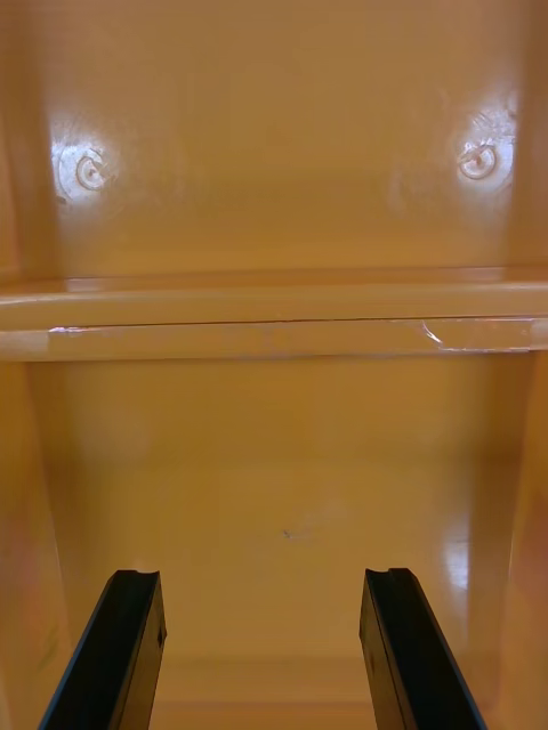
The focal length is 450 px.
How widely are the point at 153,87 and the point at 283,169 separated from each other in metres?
0.080

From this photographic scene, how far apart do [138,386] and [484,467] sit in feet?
0.721

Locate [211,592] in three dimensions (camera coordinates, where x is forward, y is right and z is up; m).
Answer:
(0.303, -0.036, -0.154)

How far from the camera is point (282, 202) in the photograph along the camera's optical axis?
9.70 inches

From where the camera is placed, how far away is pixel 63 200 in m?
0.248

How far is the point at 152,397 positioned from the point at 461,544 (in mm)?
221

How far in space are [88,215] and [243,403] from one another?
13.9cm

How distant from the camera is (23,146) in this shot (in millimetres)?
242

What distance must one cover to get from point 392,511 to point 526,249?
176 millimetres

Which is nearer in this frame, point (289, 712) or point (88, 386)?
point (88, 386)

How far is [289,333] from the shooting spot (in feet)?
0.648

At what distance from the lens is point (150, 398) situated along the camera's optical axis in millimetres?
273

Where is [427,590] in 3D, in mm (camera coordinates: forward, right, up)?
(301, 110, -152)

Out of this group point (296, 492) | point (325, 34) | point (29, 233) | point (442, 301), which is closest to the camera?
point (442, 301)

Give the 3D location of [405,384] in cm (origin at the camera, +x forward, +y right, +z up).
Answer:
(26.9, 8.4, -1.2)

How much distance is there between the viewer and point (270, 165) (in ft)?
0.795

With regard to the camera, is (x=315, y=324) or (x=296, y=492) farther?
(x=296, y=492)

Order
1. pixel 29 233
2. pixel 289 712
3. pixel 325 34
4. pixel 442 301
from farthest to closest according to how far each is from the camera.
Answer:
pixel 289 712 → pixel 29 233 → pixel 325 34 → pixel 442 301

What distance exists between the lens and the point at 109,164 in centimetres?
24.4

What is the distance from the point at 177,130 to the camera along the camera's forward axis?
0.239 m

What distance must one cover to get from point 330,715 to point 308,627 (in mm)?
75

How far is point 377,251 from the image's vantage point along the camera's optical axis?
25.1cm

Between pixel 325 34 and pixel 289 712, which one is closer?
pixel 325 34
